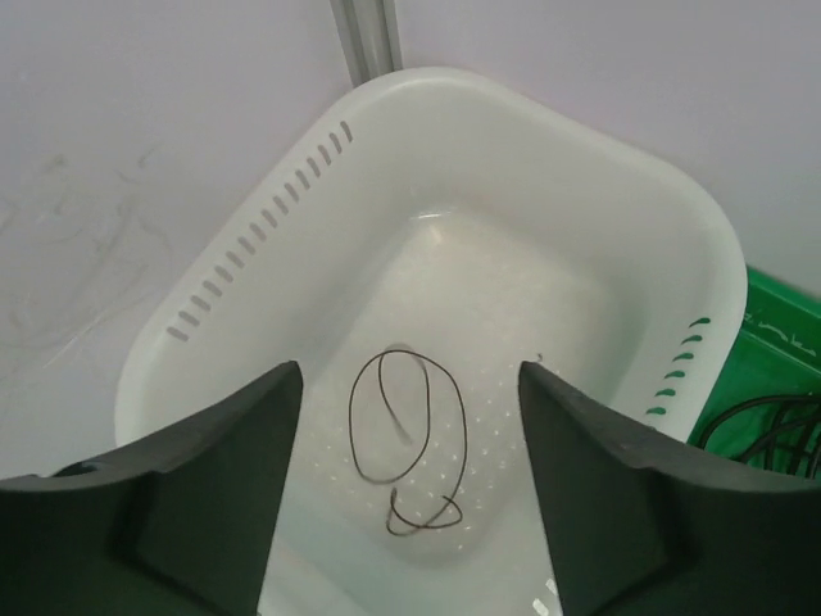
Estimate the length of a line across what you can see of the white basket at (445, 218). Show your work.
Actual size ≈ 34.9 cm
Opposite edges: (269, 576), (600, 134)
Size in the image = √((600 − 269)² + (576 − 134)²) = 552 px
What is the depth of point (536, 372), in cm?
13.0
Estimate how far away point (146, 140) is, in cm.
25.9
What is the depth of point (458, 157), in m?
0.409
